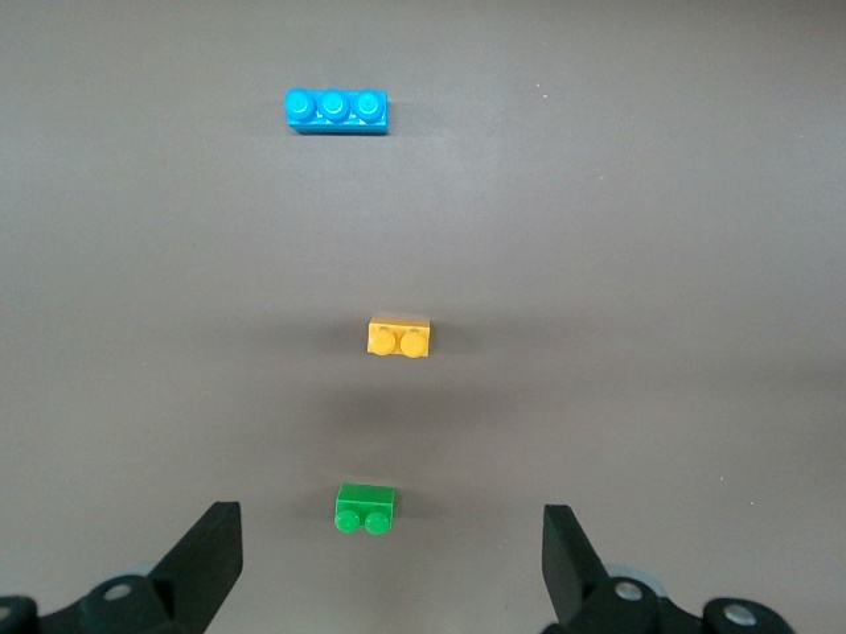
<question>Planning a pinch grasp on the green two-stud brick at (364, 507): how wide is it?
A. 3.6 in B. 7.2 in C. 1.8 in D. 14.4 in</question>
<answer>C</answer>
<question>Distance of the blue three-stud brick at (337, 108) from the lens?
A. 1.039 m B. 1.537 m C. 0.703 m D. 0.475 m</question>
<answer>D</answer>
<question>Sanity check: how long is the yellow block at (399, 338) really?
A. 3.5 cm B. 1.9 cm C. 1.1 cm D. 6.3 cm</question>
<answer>D</answer>
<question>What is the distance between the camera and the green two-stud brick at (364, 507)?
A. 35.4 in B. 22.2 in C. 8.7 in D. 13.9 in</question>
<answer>B</answer>
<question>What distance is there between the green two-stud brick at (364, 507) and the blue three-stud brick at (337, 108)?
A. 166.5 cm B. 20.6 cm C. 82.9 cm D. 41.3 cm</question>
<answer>D</answer>
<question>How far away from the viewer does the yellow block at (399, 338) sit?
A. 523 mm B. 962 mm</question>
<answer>A</answer>
